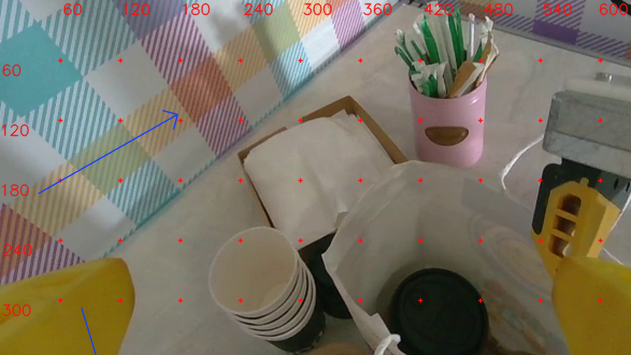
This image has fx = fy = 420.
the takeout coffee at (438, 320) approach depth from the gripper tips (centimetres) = 18.9
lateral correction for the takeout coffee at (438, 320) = right
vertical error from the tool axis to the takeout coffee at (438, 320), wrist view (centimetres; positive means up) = -24.8
